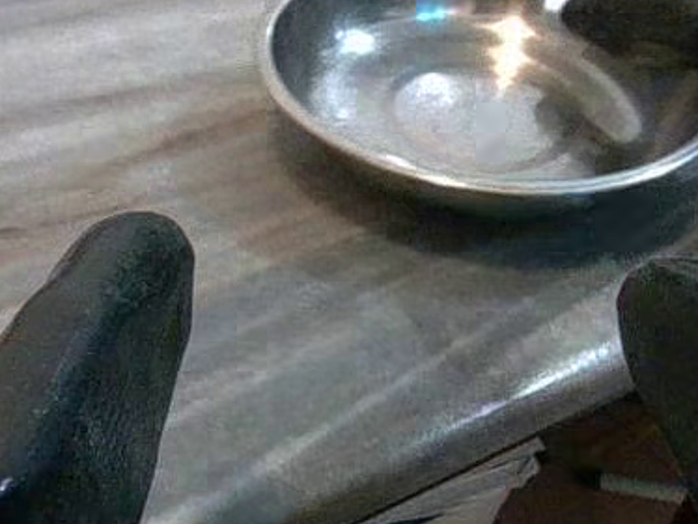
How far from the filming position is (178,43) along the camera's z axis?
0.332m

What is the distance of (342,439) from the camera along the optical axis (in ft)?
0.548

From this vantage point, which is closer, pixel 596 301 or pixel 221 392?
pixel 221 392

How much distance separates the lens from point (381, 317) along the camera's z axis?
198 millimetres

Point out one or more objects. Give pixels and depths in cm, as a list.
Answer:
- bowl [488,81]: 30.2 cm

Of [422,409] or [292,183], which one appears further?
[292,183]

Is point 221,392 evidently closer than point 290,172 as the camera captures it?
Yes

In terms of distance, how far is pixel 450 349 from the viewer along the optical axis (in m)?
0.192

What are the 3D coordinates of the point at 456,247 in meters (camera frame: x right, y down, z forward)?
(0.032, -0.005, 0.226)

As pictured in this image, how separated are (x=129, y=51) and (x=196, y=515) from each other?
0.760 feet

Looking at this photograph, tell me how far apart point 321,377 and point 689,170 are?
0.174 meters

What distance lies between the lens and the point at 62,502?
0.063m

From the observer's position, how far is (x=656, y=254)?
0.756ft

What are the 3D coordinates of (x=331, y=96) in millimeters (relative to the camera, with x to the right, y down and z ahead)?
(-6, -62, 279)

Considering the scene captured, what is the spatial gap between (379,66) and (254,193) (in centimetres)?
9.2

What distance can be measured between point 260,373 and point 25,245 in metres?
0.082

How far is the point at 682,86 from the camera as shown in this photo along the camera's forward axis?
0.860 feet

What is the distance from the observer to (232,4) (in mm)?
382
